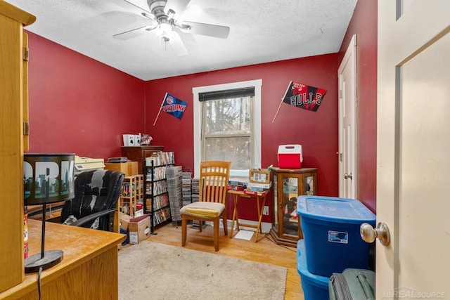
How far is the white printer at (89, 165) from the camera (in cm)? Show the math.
Edges: (74, 165), (105, 165)
Actual span ≈ 36.6 cm
Span in the image = 105 − 74 = 31 px
Focal length ≈ 210 px
Depth = focal length × actual span / span in the image = 210 × 36.6 / 31 = 247.9 cm
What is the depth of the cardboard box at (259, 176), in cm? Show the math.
Edges: (248, 176), (270, 176)
Actual span ≈ 30.2 cm
Span in the image = 270 − 248 = 22 px
Depth = focal length × actual span / span in the image = 210 × 30.2 / 22 = 288.3 cm
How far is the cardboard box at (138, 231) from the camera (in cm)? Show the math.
Edges: (139, 216), (139, 243)
Actual span ≈ 34.8 cm
Span in the image = 243 − 216 = 27 px
Depth = focal length × actual span / span in the image = 210 × 34.8 / 27 = 270.7 cm
